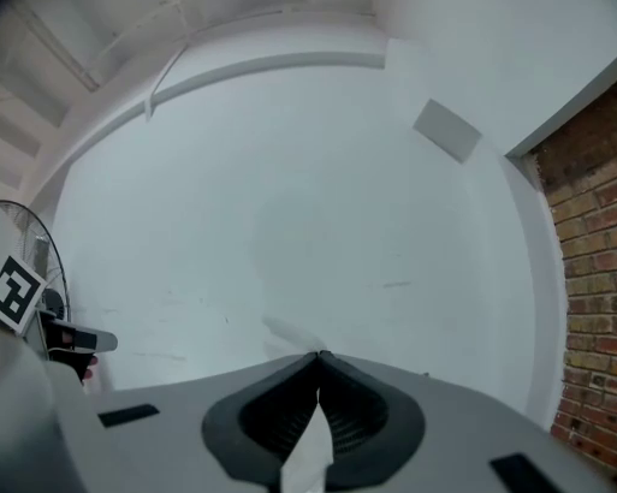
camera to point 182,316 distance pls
0.454 meters.
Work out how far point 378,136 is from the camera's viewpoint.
0.551 meters.
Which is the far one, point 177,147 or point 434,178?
Point 177,147.
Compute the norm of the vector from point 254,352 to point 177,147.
0.785 meters.
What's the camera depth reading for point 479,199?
0.440 meters.
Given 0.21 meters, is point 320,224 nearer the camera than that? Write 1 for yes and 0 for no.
0
